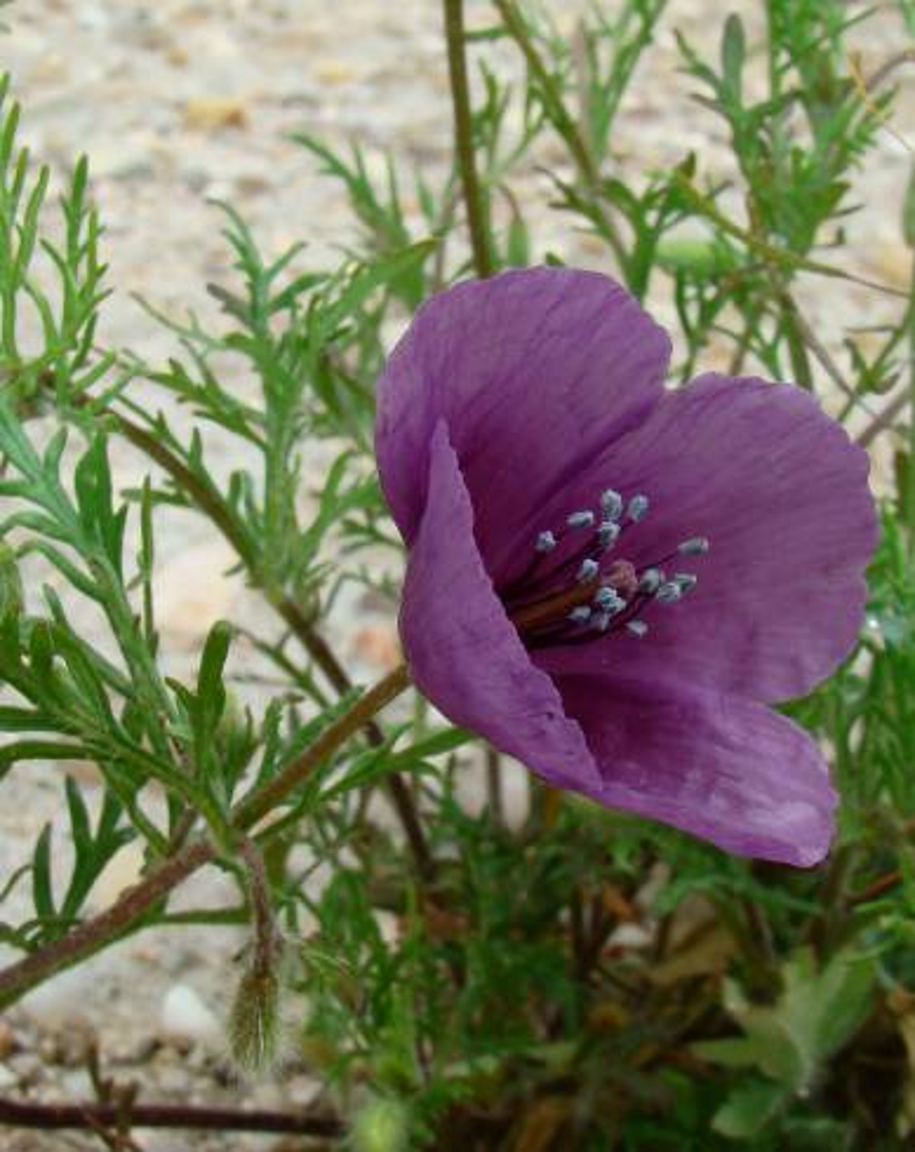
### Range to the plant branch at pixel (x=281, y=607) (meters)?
0.301m

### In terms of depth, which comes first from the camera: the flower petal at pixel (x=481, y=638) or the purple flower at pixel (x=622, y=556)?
the flower petal

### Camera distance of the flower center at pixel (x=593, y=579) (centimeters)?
26.7cm

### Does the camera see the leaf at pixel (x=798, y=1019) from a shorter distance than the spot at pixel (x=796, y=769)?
nope

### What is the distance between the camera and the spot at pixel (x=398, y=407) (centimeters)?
24.5cm

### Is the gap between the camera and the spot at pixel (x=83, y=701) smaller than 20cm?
nope

